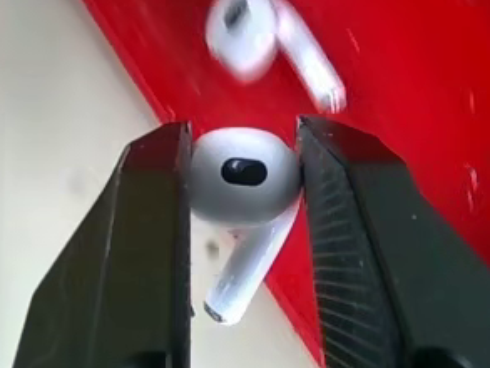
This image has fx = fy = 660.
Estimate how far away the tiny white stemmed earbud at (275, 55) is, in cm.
15.9
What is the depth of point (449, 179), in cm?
16.2
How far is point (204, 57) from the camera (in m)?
0.166
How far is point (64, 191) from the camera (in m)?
0.169
